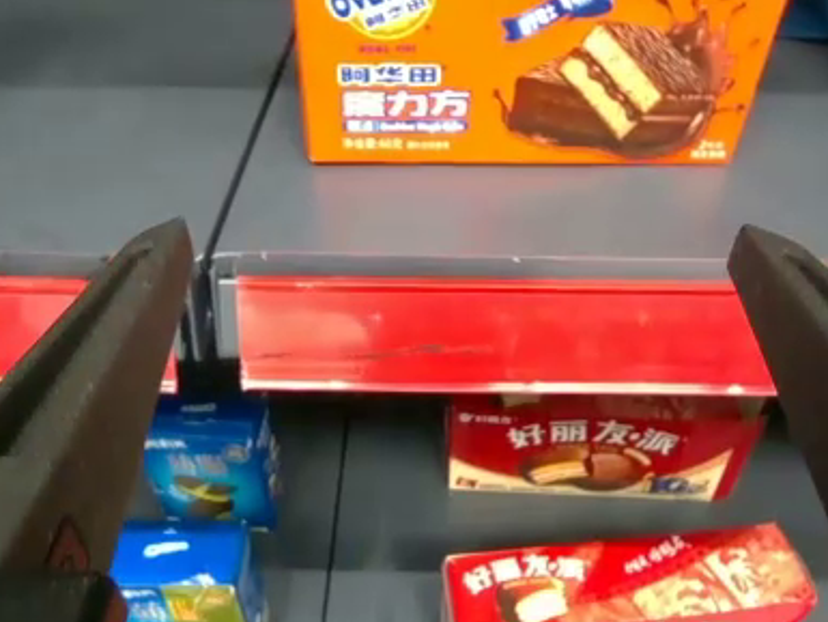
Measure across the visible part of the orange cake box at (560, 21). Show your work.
Physical span ≈ 17.0 cm
Opposite edges: (297, 21), (777, 21)
Span in the image = 777 − 297 = 480 px
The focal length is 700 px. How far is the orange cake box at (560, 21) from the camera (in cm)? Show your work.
Depth = focal length × physical span ÷ span in the image = 700 × 17.0 ÷ 480 = 24.8 cm
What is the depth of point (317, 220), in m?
0.254
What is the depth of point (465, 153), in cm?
27.9
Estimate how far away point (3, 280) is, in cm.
24.2
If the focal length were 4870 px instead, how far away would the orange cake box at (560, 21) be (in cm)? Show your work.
Depth = focal length × physical span ÷ span in the image = 4870 × 17.0 ÷ 480 = 172.5 cm
